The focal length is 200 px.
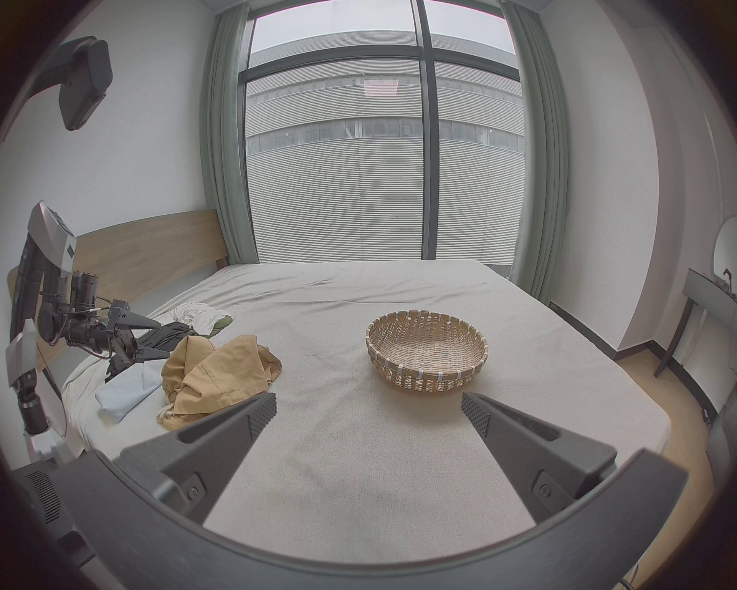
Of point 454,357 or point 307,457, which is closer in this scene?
point 307,457

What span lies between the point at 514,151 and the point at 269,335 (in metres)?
1.878

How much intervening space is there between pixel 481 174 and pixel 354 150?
91.5cm

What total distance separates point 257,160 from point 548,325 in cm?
203.4

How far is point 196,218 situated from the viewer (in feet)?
3.504

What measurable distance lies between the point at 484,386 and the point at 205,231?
1.769m

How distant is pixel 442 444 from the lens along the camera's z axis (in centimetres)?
27.2

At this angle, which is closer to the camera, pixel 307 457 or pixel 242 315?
pixel 307 457

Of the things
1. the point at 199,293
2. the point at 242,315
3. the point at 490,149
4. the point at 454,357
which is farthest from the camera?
the point at 490,149

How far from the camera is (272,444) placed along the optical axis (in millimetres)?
282

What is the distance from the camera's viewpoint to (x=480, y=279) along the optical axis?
988 mm

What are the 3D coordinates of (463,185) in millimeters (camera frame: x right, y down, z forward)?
(664, -764, 1192)

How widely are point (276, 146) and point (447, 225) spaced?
1.411 meters

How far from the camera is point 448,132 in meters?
1.060

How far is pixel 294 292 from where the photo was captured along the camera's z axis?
891 mm

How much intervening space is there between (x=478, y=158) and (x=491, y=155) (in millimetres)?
116

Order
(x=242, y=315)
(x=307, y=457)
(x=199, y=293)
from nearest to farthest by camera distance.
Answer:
(x=307, y=457), (x=242, y=315), (x=199, y=293)

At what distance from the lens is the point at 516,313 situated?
64.6 centimetres

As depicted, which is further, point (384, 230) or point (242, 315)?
point (384, 230)

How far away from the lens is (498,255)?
53.37 inches

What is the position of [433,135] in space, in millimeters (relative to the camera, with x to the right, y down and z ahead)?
(437, -1059, 1056)

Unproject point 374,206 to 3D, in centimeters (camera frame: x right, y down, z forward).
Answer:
(4.6, -65.7, 139.0)

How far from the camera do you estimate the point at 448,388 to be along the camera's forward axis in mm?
341
